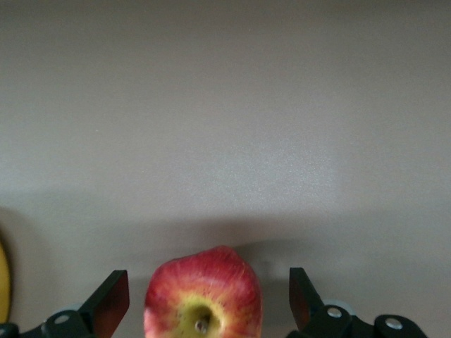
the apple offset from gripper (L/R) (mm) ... left: 2
